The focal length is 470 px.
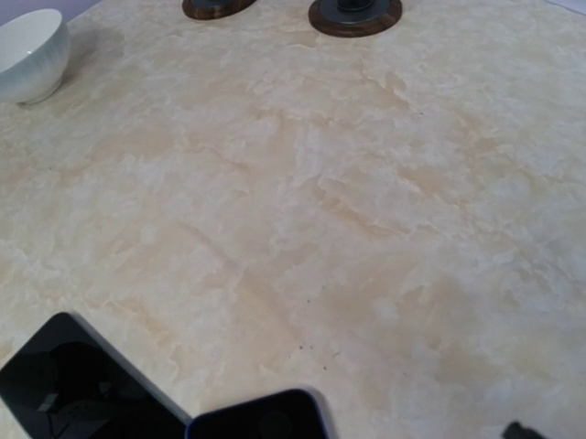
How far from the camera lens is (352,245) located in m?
0.292

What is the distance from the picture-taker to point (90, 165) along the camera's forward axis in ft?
1.252

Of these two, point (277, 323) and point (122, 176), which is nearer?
point (277, 323)

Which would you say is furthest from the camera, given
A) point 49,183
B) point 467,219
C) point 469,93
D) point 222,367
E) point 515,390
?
point 49,183

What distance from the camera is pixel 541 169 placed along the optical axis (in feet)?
0.980

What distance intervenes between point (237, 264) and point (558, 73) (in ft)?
1.002

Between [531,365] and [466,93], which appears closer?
[531,365]

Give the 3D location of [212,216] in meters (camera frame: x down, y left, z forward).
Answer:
(-0.002, 0.053, 0.326)

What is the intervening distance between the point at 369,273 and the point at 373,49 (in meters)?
0.226

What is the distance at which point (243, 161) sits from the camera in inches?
13.80

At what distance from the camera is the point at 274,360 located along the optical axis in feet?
0.843

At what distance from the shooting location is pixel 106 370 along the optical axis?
26.2cm

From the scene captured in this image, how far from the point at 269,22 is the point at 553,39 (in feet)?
0.911

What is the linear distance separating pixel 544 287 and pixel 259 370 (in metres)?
0.172

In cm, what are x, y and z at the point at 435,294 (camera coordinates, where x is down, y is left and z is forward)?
(4.4, -8.5, 26.3)

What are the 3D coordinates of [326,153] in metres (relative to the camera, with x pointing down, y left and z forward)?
(-0.049, -0.028, 0.340)

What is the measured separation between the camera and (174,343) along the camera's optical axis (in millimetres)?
274

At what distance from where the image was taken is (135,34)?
50.3 centimetres

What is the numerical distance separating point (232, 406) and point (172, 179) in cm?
18.4

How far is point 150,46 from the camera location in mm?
480

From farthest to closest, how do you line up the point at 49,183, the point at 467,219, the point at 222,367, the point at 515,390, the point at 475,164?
the point at 49,183 > the point at 475,164 > the point at 467,219 > the point at 222,367 > the point at 515,390

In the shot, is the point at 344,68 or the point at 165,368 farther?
the point at 344,68

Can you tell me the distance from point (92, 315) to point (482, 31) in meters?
0.405
